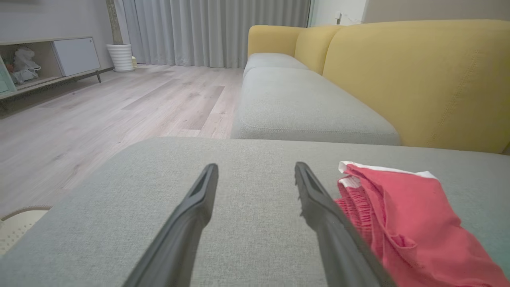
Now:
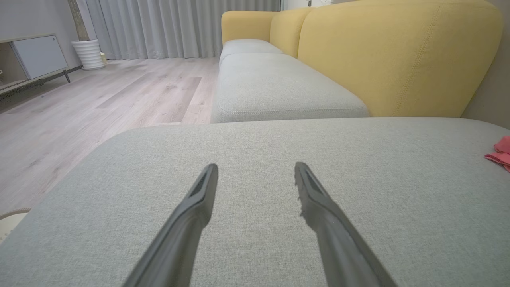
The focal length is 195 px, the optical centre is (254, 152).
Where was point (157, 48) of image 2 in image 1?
[185, 56]
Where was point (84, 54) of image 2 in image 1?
[116, 57]
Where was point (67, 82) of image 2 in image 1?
[98, 82]
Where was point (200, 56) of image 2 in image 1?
[224, 66]
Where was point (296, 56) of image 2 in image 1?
[321, 73]
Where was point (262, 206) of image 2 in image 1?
[287, 247]
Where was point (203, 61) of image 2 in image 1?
[227, 71]
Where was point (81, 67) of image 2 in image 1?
[112, 68]
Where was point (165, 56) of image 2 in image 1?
[192, 63]
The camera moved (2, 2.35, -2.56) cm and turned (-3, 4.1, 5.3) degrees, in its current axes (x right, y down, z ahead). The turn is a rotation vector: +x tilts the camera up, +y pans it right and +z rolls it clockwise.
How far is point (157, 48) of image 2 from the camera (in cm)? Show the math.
Same point in image 1: (185, 56)
Lens distortion: small
Corrected for the turn = (185, 56) rotated by (3, -4.1, -5.3) degrees = (157, 48)
Shift in x = 157 − 157 = 0 px, too small to triangulate
Depth by eye ≈ 328.7 cm
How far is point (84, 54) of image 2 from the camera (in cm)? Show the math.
Same point in image 1: (116, 57)
Lens distortion: too large to triangulate
Depth by eye ≈ 254.5 cm
